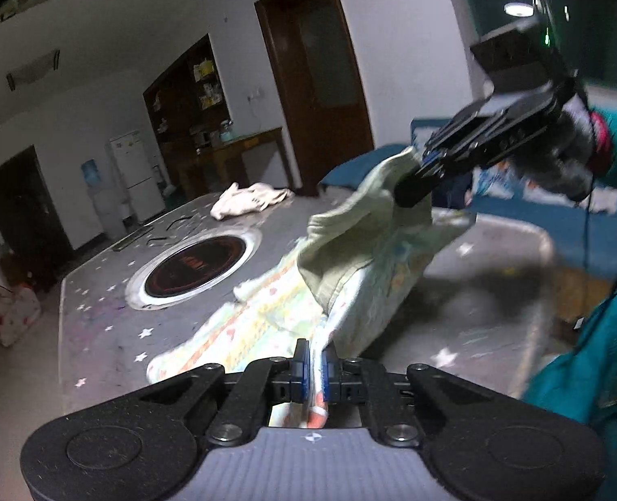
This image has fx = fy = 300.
**Where along the depth axis is the surface at <107, 293>, counting from the camera?**
It's 1.9 feet away.

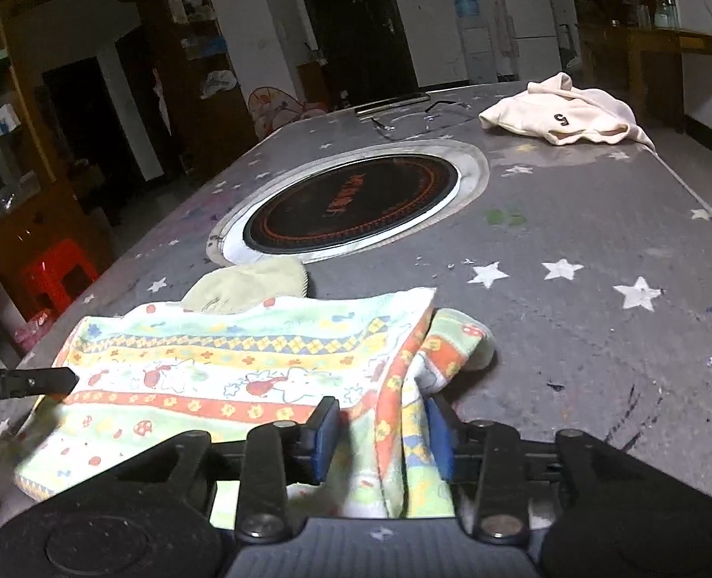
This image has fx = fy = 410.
**Where along the depth axis is the surface at <453, 210>, counting from the camera?**
It's 1.1 feet away.

